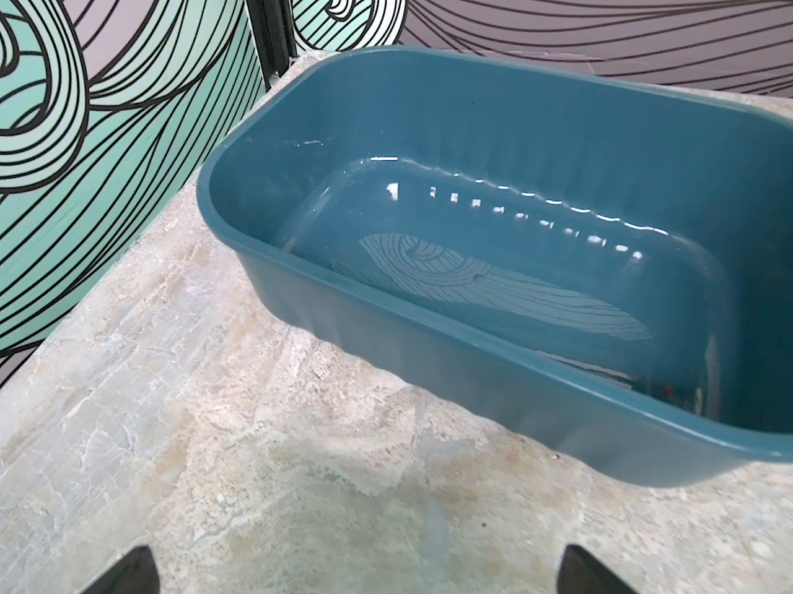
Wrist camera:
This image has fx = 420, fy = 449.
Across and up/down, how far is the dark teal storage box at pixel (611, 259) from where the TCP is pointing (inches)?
5.3 inches right, then 0.6 inches up.
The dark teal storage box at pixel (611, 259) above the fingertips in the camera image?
Yes.
